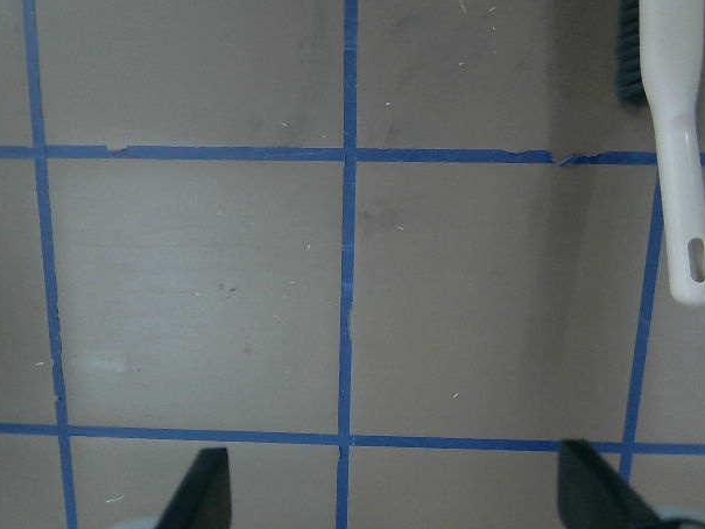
Q: the depth at the spot at [11, 399]?
A: 46.7 cm, roughly.
Q: Work out how far the spot at [373, 177] is from the camera's viewpoint.
A: Estimated at 41.7 cm.
Q: If I'm looking through this camera, how far away is the spot at [190, 83]?
A: The camera is 40.7 cm from the spot at [190, 83].
Q: What is the distance between the camera and the spot at [9, 315]?
A: I'd say 45.0 cm.
Q: Taking depth into account, what's the distance between the spot at [403, 241] and the spot at [373, 177]?
A: Roughly 5.5 cm.
